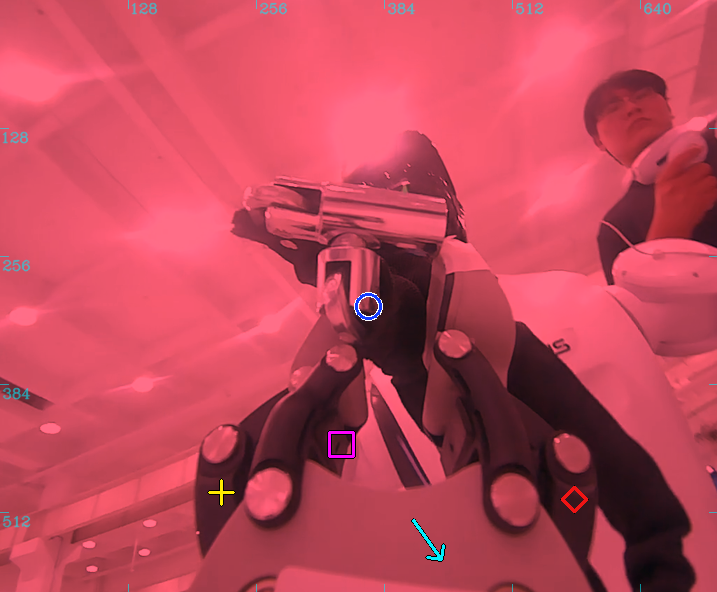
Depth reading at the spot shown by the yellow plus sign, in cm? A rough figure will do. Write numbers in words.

Seven centimetres.

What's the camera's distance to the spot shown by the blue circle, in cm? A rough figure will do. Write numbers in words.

Nine centimetres.

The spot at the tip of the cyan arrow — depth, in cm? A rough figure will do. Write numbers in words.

Five centimetres.

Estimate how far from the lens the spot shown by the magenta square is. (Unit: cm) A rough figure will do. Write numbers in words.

Nine centimetres.

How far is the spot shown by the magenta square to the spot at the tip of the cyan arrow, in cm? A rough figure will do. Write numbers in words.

Four centimetres.

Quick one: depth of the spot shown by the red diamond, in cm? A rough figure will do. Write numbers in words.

Six centimetres.

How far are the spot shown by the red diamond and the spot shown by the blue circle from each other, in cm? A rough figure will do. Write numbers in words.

Six centimetres.

